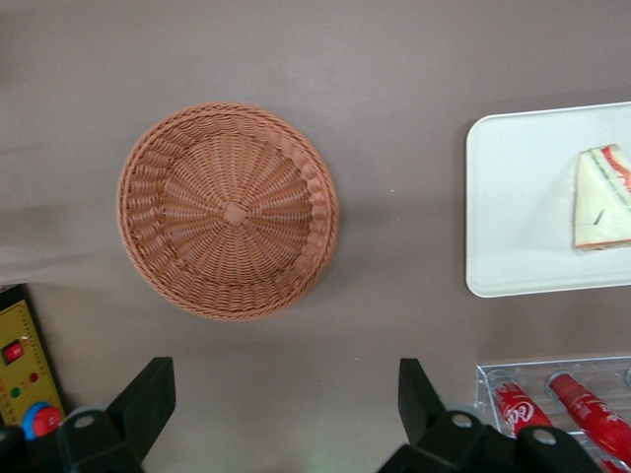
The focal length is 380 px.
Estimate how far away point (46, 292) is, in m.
0.59
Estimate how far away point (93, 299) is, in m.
0.59
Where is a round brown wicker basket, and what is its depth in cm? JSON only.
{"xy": [230, 209], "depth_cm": 54.0}
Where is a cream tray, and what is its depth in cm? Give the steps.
Location: (513, 196)
Endpoints: (548, 110), (548, 291)
Apparent size = 291 - 110 = 181 px
Physical size ≈ 26.5 cm
Distance from the camera = focal length · physical size / apparent size = 380 · 26.5 / 181 = 55.6 cm
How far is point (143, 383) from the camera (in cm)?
12.5
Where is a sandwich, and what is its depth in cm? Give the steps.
Location: (602, 196)
Endpoints: (602, 147), (602, 248)
Apparent size = 248 - 147 = 101 px
Physical size ≈ 14.1 cm
Distance from the camera = focal length · physical size / apparent size = 380 · 14.1 / 101 = 53.0 cm
